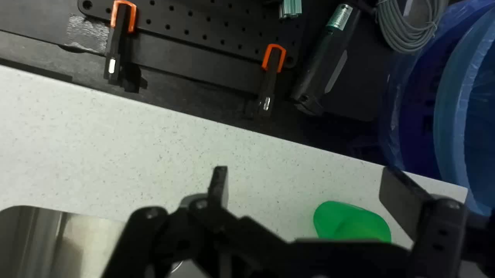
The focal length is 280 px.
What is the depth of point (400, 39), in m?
0.456
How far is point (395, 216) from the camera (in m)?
0.143
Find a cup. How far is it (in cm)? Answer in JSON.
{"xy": [348, 221], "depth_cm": 31.9}
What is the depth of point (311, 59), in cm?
41.6
